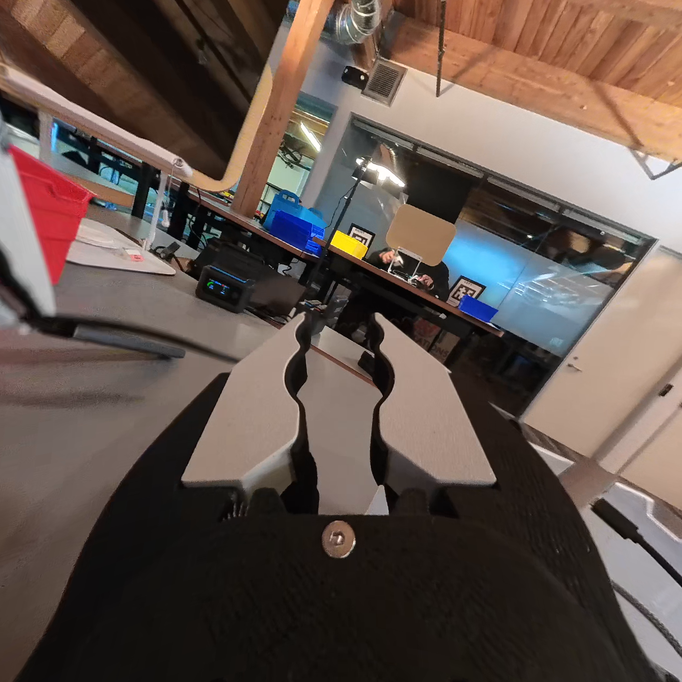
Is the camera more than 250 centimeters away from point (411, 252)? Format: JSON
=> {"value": false}
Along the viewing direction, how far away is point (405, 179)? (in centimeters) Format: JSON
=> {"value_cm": 359.9}
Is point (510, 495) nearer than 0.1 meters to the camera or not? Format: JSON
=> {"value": true}
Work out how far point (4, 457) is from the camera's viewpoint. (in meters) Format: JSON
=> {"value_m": 0.142}
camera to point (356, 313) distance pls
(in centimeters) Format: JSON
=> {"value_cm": 211.4}
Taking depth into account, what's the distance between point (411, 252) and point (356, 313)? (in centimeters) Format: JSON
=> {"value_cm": 64.3}
